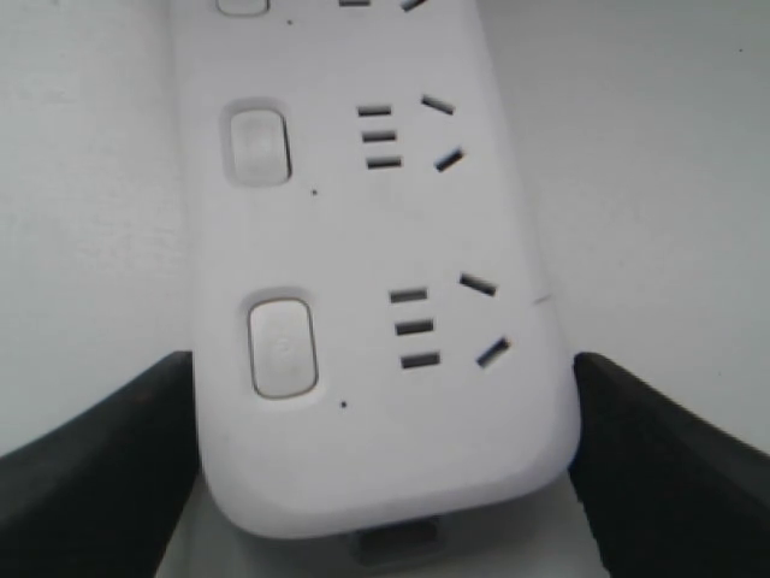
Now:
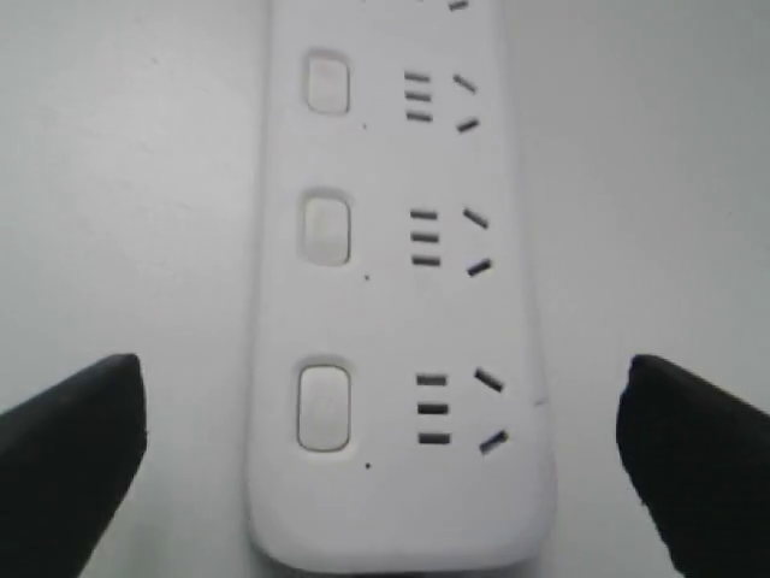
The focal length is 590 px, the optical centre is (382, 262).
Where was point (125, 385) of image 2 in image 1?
on the gripper
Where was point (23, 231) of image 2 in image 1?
out of view
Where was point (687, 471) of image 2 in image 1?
on the gripper
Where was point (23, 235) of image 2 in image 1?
out of view
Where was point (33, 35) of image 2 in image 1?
out of view
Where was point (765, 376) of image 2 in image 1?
out of view
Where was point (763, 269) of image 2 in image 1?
out of view
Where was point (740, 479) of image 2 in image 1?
on the gripper
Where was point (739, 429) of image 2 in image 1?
on the gripper
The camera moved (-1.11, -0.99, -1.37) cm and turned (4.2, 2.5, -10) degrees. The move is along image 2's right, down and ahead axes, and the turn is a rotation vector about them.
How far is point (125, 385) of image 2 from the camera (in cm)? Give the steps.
Match in image 1: it moves with the camera, so can't triangulate
Depth by eye ≈ 11.2 cm
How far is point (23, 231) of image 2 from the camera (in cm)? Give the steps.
Match in image 1: out of view, so can't triangulate
Depth by eye ≈ 15.0 cm
